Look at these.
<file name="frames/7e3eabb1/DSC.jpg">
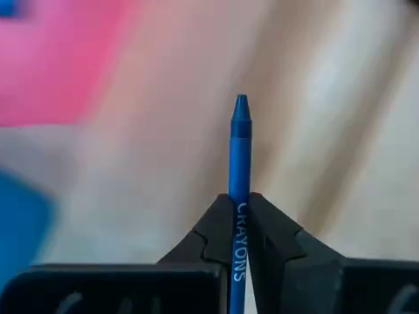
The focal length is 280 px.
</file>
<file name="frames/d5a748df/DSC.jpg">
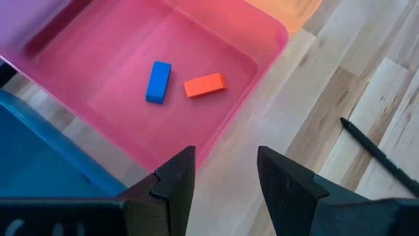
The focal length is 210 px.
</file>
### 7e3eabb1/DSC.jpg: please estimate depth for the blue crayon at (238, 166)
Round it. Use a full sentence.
Relative to the camera, the blue crayon at (238, 166) sits at a depth of 0.10m.

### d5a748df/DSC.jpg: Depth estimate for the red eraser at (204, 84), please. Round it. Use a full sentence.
The red eraser at (204, 84) sits 0.25m from the camera.

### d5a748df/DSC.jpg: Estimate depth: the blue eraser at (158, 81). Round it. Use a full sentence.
The blue eraser at (158, 81) has a depth from the camera of 0.25m.

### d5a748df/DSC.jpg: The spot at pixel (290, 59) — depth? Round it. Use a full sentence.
The spot at pixel (290, 59) lies at roughly 0.27m from the camera.

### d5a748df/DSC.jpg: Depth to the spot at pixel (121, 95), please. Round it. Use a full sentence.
The spot at pixel (121, 95) sits 0.25m from the camera.

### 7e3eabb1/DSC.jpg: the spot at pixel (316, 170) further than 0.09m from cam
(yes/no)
Yes.

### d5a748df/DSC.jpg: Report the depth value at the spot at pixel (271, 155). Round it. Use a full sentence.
The spot at pixel (271, 155) is at a depth of 0.09m.

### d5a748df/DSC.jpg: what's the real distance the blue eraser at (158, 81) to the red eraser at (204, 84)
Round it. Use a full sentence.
The segment joining the blue eraser at (158, 81) and the red eraser at (204, 84) has a length of 0.05m.

